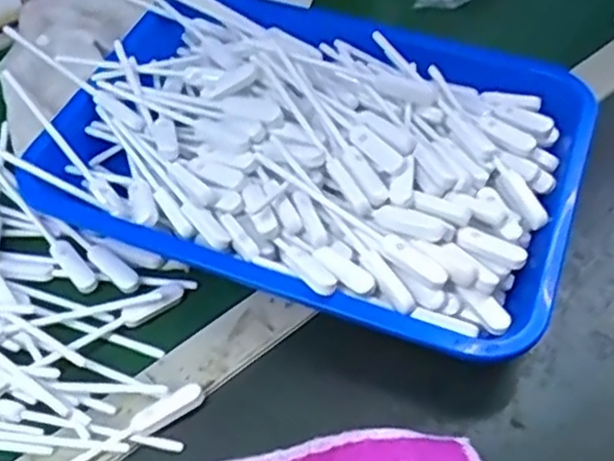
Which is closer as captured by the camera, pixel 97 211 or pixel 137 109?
pixel 97 211

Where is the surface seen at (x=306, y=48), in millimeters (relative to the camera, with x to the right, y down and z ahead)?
(-1, -148, 589)

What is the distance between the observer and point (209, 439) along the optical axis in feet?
1.367

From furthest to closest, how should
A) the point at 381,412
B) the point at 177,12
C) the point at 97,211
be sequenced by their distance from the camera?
the point at 177,12
the point at 97,211
the point at 381,412

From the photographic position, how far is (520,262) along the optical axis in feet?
1.447

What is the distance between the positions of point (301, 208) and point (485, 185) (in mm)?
127

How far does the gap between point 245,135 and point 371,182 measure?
0.307ft

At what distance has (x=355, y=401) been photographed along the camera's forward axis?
1.444ft

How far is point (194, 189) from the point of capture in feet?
1.551

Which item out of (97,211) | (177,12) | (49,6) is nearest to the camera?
(97,211)

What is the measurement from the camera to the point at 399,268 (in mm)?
433

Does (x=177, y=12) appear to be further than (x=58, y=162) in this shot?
Yes

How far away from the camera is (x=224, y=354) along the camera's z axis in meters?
0.456

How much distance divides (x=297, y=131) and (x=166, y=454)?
224 mm

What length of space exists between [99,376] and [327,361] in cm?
14.1

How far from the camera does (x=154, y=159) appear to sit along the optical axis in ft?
1.628

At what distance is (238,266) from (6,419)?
16.6 centimetres

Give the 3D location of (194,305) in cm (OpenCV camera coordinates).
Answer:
(-7.6, 5.1, 48.4)

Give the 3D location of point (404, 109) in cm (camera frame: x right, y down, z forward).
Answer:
(6.8, -8.5, 50.8)

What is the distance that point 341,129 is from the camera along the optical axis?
0.482 meters

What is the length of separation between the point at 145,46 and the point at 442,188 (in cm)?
29.2

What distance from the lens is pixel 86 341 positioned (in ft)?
1.526
